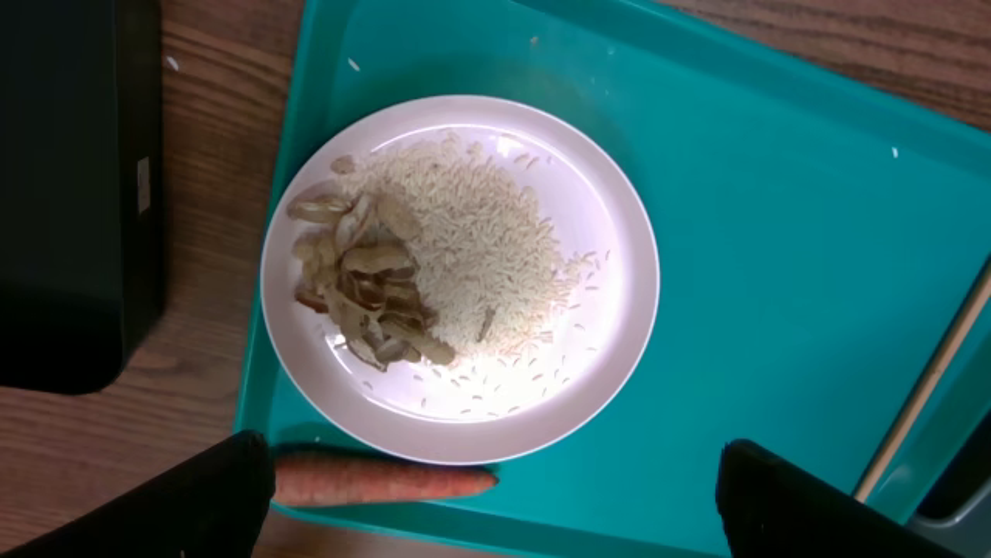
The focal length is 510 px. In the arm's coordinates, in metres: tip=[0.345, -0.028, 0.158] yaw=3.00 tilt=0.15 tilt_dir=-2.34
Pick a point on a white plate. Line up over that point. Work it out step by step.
White plate: at (428, 420)
Where the gripper would land: (468, 249)
Error right in the image ≈ -0.023 m
Error up in the image ≈ -0.101 m
Image right, in the arm's axes = (cos(yaw), sin(yaw)) = (cos(3.00), sin(3.00)) = (-0.990, 0.141)
Image up, in the arm's axes = (-sin(yaw), cos(yaw)) = (-0.141, -0.990)
Move = error right * image right + error up * image up = -0.023 * (-0.990, 0.141) + (-0.101) * (-0.141, -0.990) = (0.037, 0.097) m
New position = tip + move = (0.345, -0.028) + (0.037, 0.097) = (0.382, 0.069) m
Distance to move = sqrt(0.037^2 + 0.097^2) = 0.104 m
Lined up before moving (within 0.02 m)? 0.104 >= 0.02, so no
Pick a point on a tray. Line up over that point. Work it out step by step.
Tray: at (810, 183)
Where the gripper would land: (468, 249)
Error right in the image ≈ 0.172 m
Error up in the image ≈ 0.028 m
Image right, in the arm's axes = (cos(yaw), sin(yaw)) = (cos(3.00), sin(3.00)) = (-0.990, 0.141)
Image up, in the arm's axes = (-sin(yaw), cos(yaw)) = (-0.141, -0.990)
Move = error right * image right + error up * image up = 0.172 * (-0.990, 0.141) + 0.028 * (-0.141, -0.990) = (-0.174, -0.003) m
New position = tip + move = (0.345, -0.028) + (-0.174, -0.003) = (0.171, -0.031) m
Distance to move = sqrt((-0.174)^2 + (-0.003)^2) = 0.174 m
Lined up before moving (within 0.02 m)? 0.174 >= 0.02, so no
